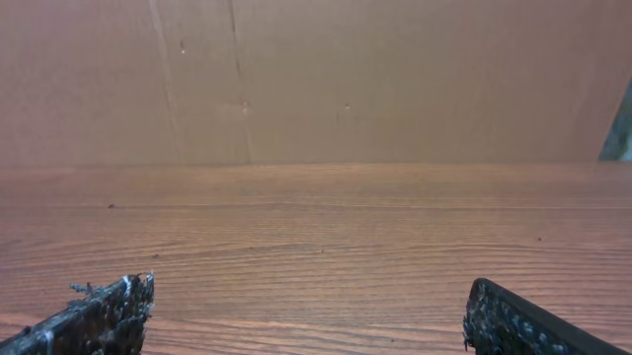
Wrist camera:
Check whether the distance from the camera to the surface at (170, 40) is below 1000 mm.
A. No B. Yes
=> B. Yes
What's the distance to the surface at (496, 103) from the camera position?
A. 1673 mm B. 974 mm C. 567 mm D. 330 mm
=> C. 567 mm
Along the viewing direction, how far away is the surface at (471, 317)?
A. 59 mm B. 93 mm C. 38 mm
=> B. 93 mm
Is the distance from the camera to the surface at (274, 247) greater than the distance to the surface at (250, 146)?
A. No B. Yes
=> A. No
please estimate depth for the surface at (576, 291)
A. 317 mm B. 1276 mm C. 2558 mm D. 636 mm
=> A. 317 mm
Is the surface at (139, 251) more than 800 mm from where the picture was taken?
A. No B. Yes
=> A. No
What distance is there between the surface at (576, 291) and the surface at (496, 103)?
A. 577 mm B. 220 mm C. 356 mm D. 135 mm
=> C. 356 mm
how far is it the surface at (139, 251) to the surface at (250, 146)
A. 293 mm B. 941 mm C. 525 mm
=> A. 293 mm
